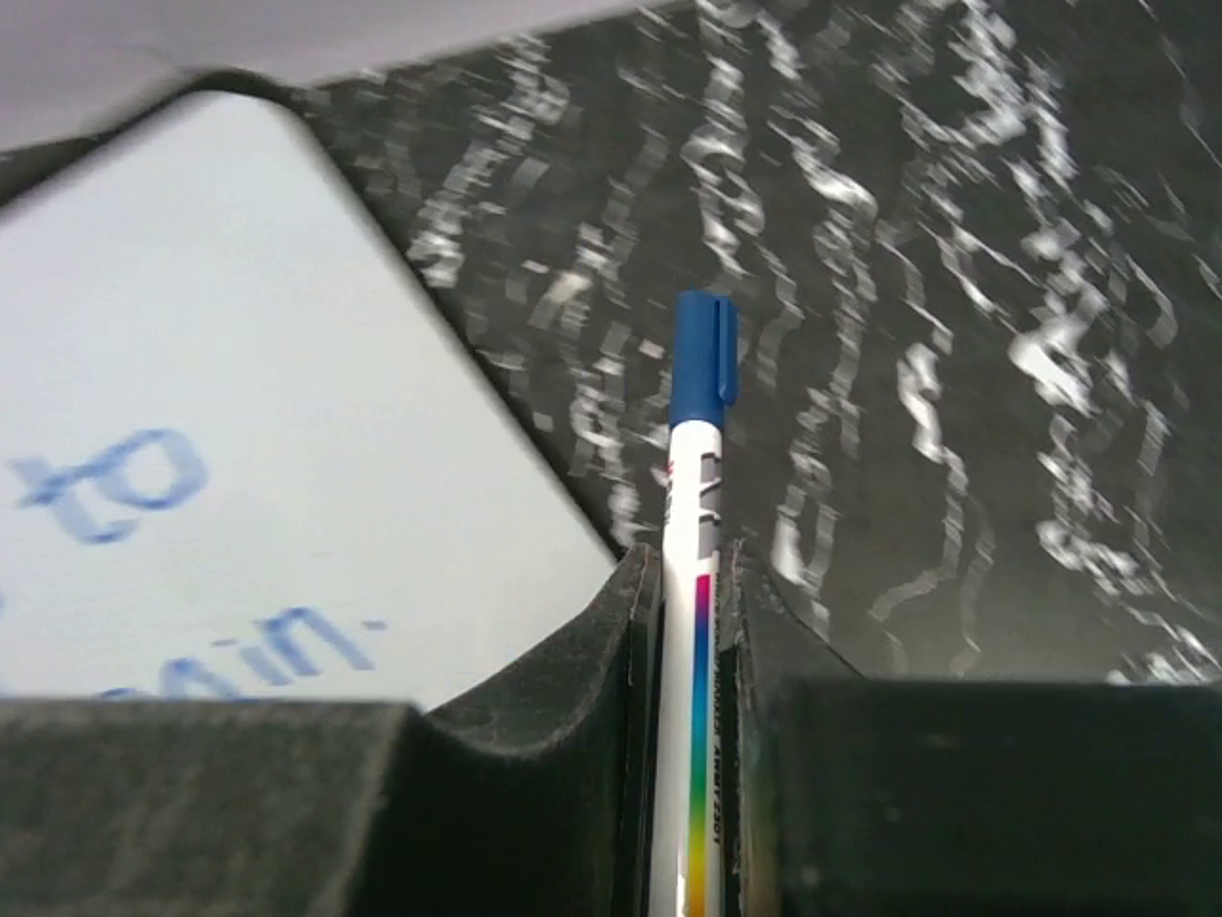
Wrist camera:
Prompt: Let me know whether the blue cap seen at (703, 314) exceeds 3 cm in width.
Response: no

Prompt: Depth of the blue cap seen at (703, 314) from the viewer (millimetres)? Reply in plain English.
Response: The blue cap seen at (703, 314) sits 177 mm from the camera.

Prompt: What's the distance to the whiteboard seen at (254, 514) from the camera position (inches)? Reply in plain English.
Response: Looking through the camera, the whiteboard seen at (254, 514) is about 9.1 in away.

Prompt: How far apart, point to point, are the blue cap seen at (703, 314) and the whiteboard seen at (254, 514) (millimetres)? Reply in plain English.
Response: From the blue cap seen at (703, 314) to the whiteboard seen at (254, 514) it is 148 mm.

